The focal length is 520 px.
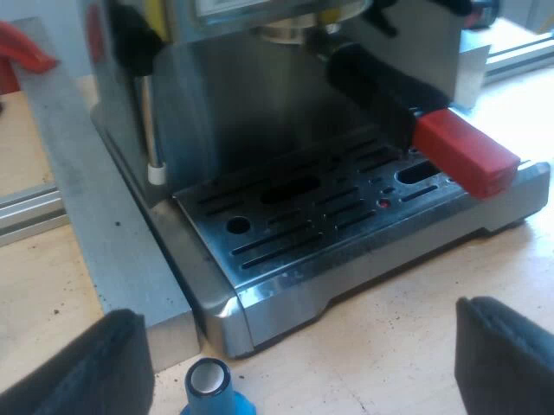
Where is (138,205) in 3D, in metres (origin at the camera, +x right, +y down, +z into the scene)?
(-0.120, -0.013, 0.431)

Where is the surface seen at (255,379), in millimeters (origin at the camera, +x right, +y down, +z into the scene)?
(-20, 110, 364)

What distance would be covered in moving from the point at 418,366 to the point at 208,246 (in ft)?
0.560

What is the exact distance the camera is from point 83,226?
15.89 inches

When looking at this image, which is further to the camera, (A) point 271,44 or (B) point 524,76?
(B) point 524,76

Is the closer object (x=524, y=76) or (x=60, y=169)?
(x=60, y=169)

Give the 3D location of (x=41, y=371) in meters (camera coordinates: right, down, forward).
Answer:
(-0.041, 0.026, 0.090)

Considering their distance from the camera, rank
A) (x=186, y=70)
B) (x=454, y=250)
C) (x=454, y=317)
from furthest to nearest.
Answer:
(x=454, y=250)
(x=454, y=317)
(x=186, y=70)

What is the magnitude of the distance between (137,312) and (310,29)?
0.206 m

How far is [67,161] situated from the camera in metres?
0.466

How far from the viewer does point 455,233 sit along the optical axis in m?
0.421

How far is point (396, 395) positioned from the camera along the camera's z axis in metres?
0.354

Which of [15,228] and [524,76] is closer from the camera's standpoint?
[15,228]

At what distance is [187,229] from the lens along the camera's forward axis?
0.396 m

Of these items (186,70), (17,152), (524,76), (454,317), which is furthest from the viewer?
(524,76)

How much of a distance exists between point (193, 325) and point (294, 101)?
196mm

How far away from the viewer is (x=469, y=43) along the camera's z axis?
56.2cm

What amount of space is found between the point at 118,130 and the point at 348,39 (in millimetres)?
230

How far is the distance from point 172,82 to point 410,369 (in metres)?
0.258

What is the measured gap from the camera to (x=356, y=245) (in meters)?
0.381

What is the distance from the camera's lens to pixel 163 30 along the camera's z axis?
23.3 centimetres

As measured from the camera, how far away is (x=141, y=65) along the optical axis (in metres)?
0.332

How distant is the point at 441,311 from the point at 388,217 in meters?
0.083
